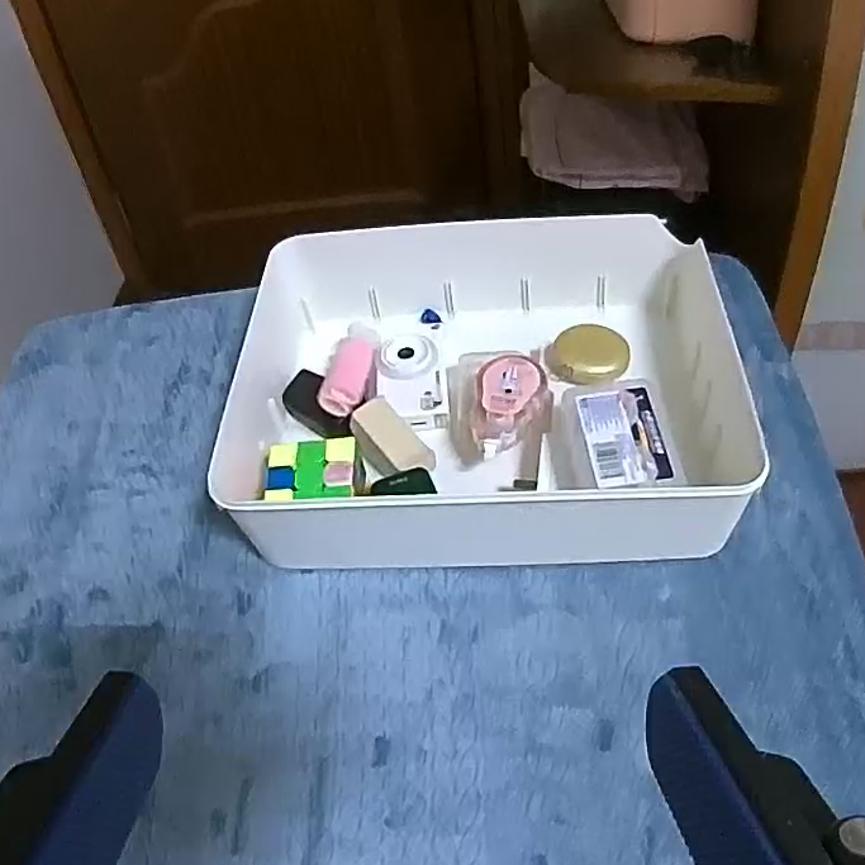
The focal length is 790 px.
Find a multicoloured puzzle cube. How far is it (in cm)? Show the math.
Location: (300, 466)
Endpoints: (264, 472), (354, 466)
Span in pixels = √((354 - 264)² + (472 - 466)²) = 90 px
Actual span ≈ 5.5 cm
Depth = focal length × actual span / span in pixels = 790 × 5.5 / 90 = 48.3 cm
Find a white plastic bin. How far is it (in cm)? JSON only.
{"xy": [504, 284], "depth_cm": 58.3}
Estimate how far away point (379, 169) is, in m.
1.489
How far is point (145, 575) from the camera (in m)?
0.501
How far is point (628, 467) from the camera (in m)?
0.424
